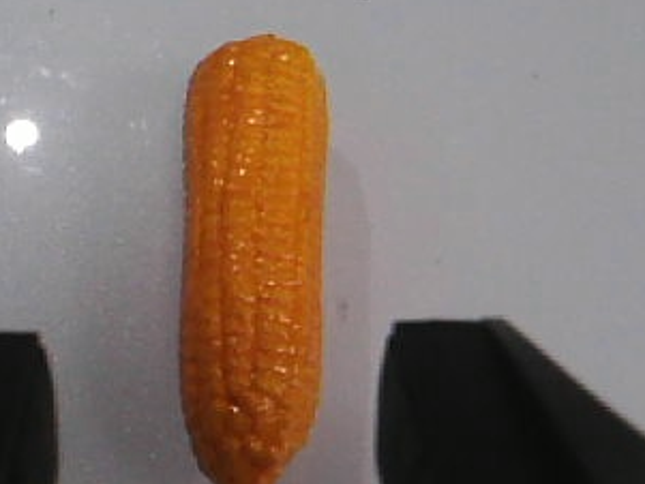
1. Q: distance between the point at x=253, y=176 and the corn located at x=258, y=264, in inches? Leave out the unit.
1.0
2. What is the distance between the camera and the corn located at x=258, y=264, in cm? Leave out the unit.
27.4
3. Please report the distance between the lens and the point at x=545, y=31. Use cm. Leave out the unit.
36.7
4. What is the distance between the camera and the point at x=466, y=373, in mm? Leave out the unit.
110
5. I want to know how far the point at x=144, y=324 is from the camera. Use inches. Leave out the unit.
12.6
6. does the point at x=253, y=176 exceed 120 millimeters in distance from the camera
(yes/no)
Yes
